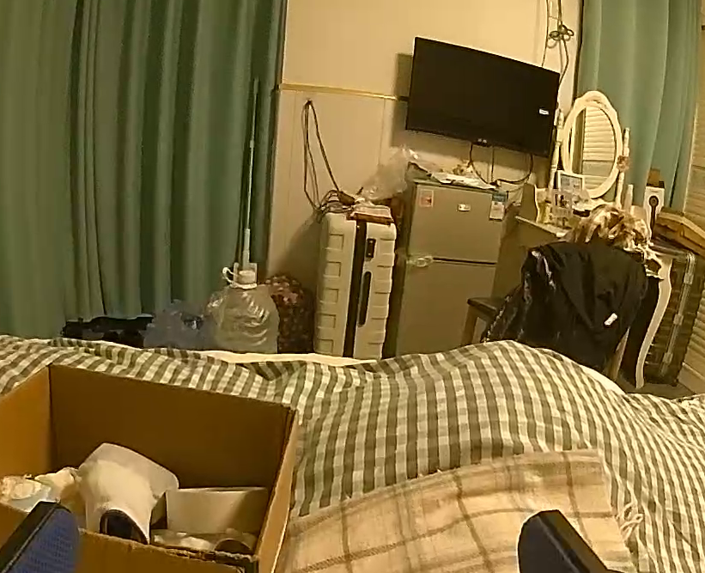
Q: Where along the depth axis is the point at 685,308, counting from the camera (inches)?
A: 91.4 in
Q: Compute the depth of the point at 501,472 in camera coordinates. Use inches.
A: 15.4 in
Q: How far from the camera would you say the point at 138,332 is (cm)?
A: 222.5 cm
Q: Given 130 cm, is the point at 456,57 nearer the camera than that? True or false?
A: False
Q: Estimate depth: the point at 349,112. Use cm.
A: 228.9 cm
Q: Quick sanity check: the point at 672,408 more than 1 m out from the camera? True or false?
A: False
